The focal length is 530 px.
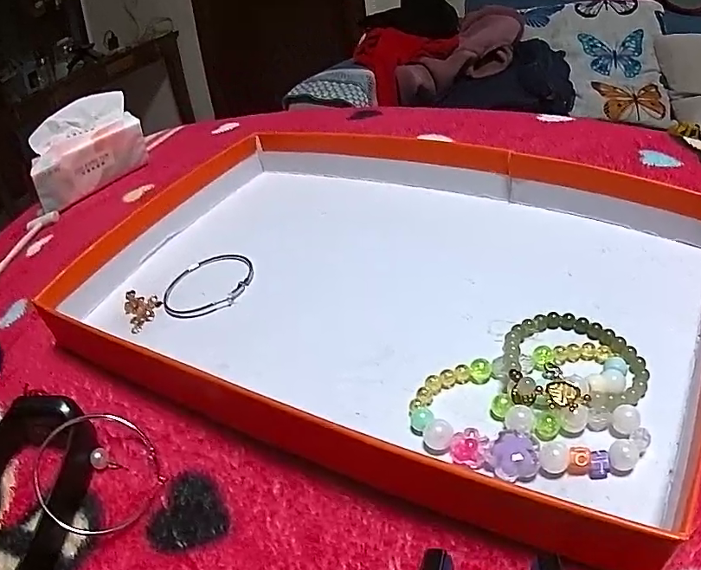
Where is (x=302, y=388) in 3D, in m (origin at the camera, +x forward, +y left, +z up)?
(0.193, 0.018, -0.037)

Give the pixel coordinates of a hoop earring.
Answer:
(92, 476)

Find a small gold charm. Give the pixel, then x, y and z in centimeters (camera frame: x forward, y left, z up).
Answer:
(139, 307), at (26.6, 11.1, -0.6)

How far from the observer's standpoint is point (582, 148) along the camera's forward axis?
0.342 meters

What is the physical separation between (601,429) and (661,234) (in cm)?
13.8

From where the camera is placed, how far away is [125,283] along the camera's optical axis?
0.965ft

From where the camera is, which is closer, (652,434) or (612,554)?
(612,554)

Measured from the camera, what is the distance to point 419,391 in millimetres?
179

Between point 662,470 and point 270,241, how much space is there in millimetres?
223

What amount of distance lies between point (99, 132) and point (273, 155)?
0.244m

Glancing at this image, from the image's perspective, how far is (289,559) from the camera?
0.140 metres

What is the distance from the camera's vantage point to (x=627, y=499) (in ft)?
0.423

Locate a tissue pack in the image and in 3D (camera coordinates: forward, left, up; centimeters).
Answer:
(86, 152), at (47.1, 26.3, 14.3)

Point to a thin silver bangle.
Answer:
[209,285]

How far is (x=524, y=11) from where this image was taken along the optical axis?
1.527 m

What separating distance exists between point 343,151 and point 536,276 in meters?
0.162

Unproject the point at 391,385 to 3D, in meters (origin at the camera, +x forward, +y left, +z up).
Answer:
(0.185, -0.014, -0.035)

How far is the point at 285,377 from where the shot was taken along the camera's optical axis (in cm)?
20.0

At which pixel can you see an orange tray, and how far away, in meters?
(347, 432), 0.136 meters

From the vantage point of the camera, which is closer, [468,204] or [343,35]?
[468,204]

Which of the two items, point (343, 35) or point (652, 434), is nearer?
point (652, 434)

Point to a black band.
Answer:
(10, 520)

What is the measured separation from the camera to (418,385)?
0.182 m
